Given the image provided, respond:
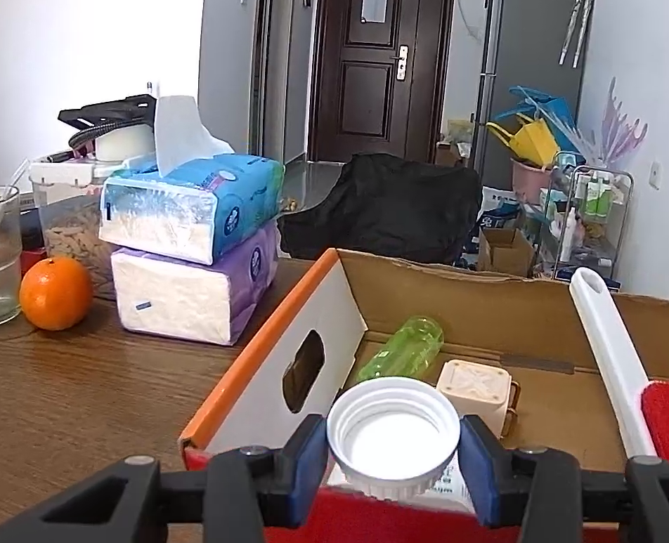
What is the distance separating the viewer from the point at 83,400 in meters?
0.313

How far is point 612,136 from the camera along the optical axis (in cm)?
197.5

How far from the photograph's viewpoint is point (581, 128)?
248.3 centimetres

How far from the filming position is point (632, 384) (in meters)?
0.252

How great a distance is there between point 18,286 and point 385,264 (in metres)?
0.322

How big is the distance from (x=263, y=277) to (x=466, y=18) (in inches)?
169.03

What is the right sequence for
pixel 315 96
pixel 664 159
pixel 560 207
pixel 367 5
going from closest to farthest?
1. pixel 664 159
2. pixel 560 207
3. pixel 367 5
4. pixel 315 96

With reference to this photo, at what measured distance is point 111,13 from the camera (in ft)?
7.923

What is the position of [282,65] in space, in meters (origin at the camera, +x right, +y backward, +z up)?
(-0.418, -3.729, 1.540)

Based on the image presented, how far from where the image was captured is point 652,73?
1.601m

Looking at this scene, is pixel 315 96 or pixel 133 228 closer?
pixel 133 228

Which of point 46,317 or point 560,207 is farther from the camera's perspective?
point 560,207

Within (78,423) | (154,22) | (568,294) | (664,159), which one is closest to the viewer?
(78,423)

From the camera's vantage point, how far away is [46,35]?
2.517 meters

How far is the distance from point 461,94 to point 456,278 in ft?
14.086

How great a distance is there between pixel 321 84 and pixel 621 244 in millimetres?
3326

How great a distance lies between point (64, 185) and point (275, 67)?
3.618 m

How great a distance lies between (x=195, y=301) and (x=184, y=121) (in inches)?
5.58

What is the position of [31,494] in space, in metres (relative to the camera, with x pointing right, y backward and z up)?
(-0.168, -0.232, -0.116)

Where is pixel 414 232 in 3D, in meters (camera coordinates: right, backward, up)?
(0.247, -1.628, 0.122)

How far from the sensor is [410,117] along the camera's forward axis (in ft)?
14.552

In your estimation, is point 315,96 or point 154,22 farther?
point 315,96

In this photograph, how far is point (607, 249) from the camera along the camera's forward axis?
181.7cm
